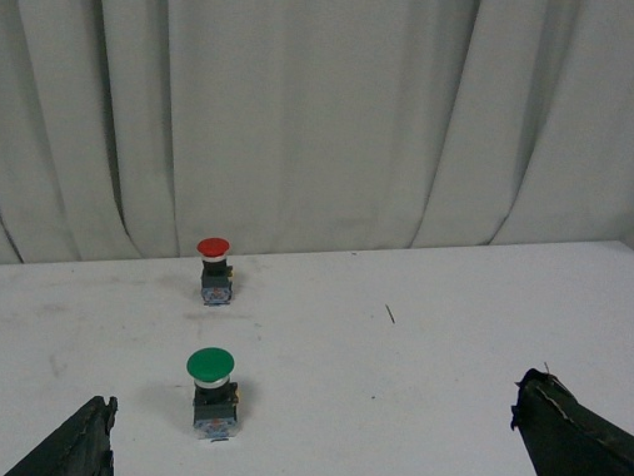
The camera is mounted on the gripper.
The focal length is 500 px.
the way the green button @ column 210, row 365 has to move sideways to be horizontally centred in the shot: right.
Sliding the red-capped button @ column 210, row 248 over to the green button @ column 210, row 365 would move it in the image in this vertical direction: down.
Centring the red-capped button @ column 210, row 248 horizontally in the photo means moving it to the right.
